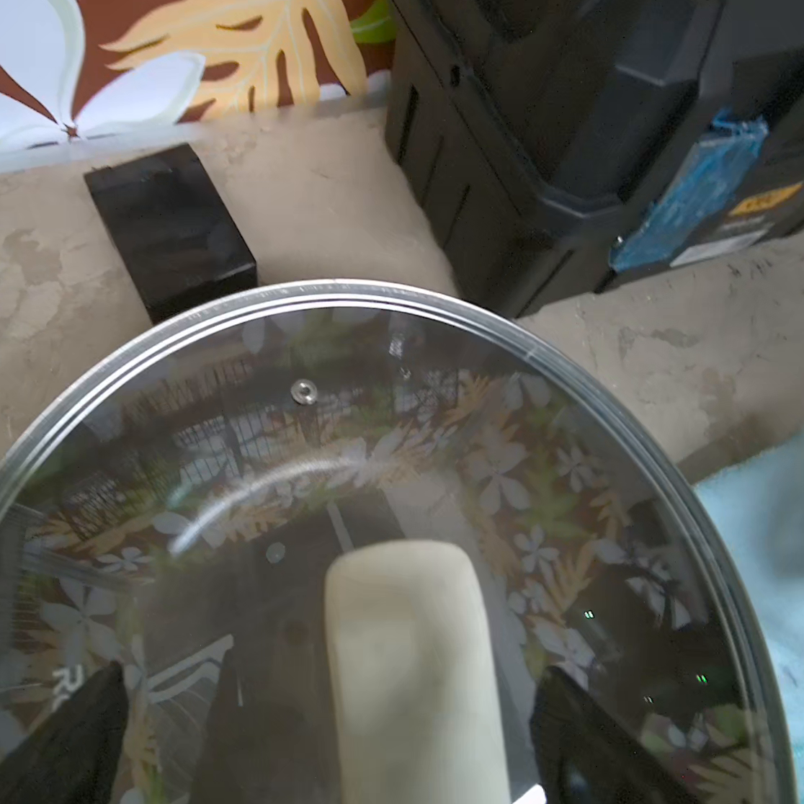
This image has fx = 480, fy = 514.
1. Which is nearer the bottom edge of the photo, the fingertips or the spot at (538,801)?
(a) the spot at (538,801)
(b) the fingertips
(a) the spot at (538,801)
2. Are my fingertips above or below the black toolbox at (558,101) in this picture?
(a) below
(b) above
(a) below
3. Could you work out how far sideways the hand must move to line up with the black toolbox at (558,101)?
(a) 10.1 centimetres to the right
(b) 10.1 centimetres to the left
(a) 10.1 centimetres to the right
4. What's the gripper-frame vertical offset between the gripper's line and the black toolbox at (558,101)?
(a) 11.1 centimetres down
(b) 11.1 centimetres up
(b) 11.1 centimetres up
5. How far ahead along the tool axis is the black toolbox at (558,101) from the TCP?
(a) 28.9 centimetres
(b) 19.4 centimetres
(b) 19.4 centimetres
